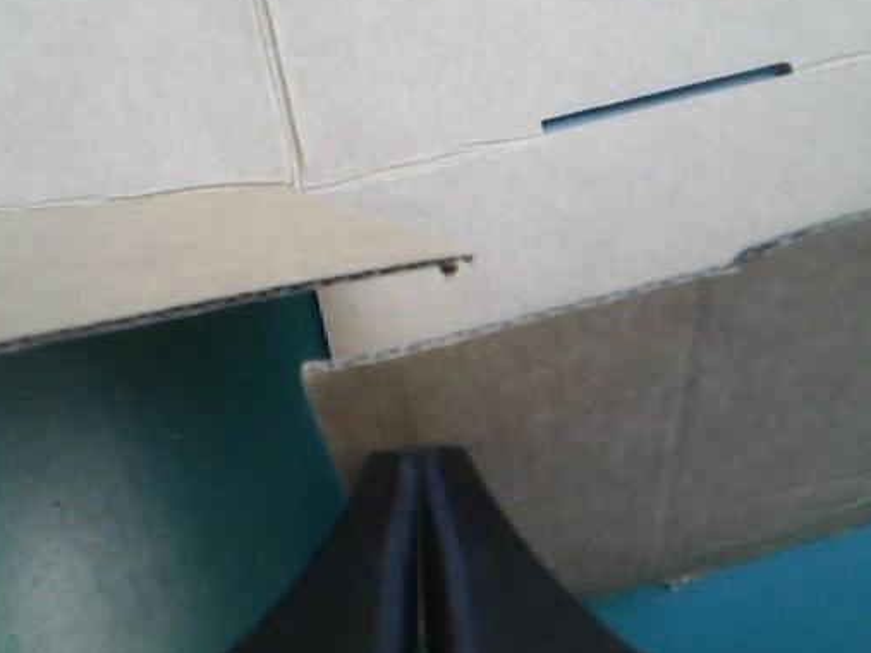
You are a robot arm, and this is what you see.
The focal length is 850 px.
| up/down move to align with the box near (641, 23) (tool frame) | 0.06 meters up |
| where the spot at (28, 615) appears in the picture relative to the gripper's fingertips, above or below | below |
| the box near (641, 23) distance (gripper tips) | 0.12 meters |
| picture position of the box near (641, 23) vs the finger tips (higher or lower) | higher |
